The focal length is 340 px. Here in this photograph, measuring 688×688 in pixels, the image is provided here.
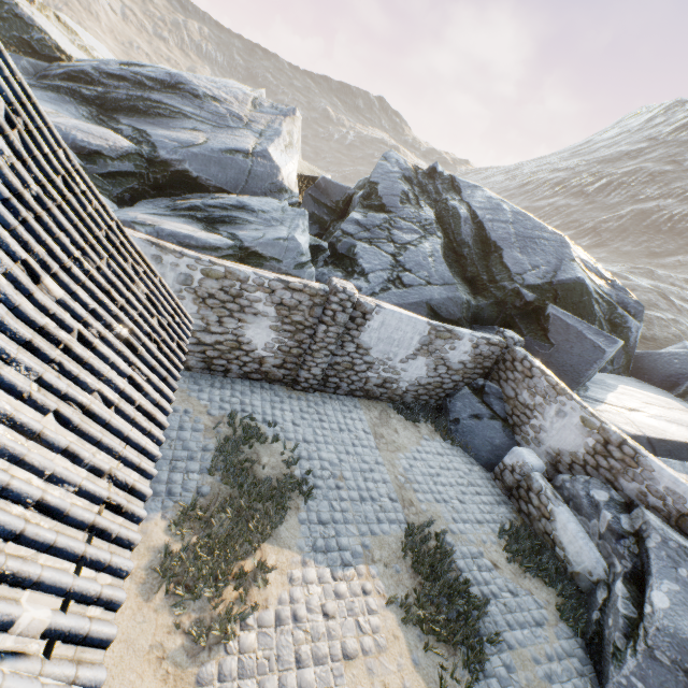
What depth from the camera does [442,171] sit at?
688 inches

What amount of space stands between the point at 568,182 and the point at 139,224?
312 ft

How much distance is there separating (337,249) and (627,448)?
1108cm

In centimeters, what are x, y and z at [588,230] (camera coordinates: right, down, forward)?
(4666, -2164, 6562)

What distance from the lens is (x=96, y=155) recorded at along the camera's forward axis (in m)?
12.0

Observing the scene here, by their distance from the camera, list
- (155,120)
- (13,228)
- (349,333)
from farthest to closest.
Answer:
(155,120), (349,333), (13,228)

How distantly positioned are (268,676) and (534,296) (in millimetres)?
12847

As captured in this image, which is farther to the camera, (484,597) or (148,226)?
(148,226)

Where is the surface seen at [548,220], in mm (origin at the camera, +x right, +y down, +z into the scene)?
(42565, -25584, 71500)

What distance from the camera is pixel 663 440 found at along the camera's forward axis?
950 centimetres

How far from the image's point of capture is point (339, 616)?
5277mm

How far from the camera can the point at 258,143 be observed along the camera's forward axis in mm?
15578

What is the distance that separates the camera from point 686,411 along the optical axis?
465 inches

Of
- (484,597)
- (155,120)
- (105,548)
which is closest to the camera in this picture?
(105,548)

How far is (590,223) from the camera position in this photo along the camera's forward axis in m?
66.7

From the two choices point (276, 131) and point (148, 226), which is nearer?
point (148, 226)

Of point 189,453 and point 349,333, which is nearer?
point 189,453

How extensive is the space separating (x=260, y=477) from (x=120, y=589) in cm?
475

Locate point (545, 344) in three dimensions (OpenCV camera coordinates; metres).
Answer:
(7.13, 0.02, 12.16)

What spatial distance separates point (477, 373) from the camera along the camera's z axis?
1120 cm

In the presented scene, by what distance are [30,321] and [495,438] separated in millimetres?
10757

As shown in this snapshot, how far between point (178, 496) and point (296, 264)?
8164 mm

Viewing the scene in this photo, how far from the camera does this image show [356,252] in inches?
533
